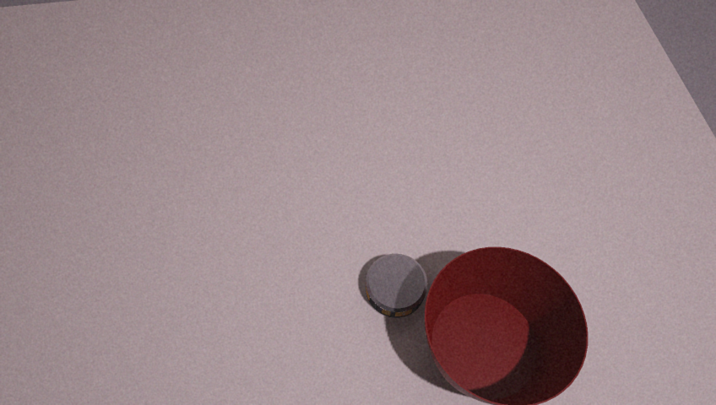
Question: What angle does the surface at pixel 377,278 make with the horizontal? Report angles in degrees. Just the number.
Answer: 0

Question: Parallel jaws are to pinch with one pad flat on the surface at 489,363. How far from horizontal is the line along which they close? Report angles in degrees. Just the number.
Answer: 90

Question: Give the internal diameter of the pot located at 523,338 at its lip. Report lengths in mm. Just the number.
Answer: 183

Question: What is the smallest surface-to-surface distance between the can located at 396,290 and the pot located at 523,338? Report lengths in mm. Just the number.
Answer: 21

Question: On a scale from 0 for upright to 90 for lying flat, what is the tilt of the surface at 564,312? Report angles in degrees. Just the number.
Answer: 10

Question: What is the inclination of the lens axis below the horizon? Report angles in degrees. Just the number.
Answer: 61

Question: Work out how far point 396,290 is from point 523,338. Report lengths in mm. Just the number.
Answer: 183

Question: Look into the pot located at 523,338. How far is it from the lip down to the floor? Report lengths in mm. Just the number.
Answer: 113

